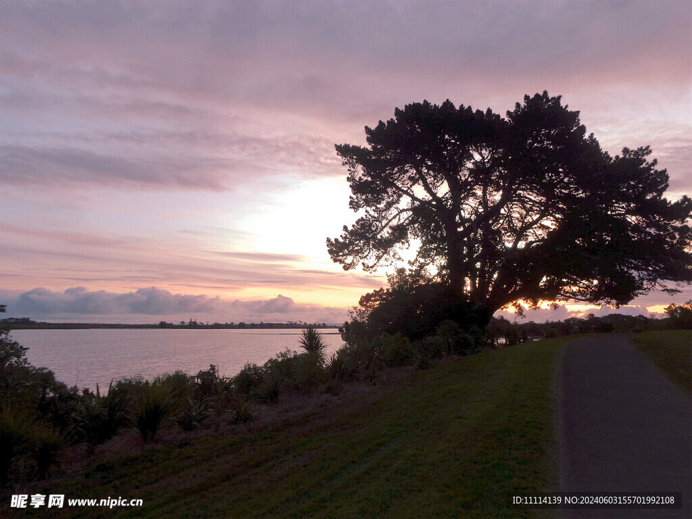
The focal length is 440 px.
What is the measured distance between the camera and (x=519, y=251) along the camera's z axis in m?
25.0

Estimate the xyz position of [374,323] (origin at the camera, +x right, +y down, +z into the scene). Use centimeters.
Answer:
(158, 352, 2439)

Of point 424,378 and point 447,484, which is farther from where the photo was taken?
point 424,378

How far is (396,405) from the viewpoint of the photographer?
11.5m

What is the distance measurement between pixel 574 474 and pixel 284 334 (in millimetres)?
64162

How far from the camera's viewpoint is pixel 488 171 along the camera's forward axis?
24.0 metres

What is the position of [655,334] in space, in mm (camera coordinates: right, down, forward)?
(15407, 3721, 22047)

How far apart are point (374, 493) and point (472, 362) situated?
1262 cm

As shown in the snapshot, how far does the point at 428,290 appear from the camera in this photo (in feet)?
80.4

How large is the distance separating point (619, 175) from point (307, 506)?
23.6 meters

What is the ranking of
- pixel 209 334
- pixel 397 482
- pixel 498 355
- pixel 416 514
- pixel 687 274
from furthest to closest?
pixel 209 334, pixel 687 274, pixel 498 355, pixel 397 482, pixel 416 514

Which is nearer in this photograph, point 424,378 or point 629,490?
point 629,490

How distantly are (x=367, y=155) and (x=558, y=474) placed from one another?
848 inches

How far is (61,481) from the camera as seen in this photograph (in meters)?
7.17

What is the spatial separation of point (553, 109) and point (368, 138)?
32.3 ft

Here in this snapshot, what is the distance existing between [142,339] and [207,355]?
23897mm

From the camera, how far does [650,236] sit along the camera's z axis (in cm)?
2380

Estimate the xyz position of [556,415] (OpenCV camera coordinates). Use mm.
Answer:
(4156, 3075, 8734)

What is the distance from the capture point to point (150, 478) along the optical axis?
288 inches

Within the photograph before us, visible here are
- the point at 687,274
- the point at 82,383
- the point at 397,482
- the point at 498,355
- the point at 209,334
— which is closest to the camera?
the point at 397,482

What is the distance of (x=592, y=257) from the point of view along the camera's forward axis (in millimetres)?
22828

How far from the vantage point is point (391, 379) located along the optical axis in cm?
1612

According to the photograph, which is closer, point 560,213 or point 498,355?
point 498,355
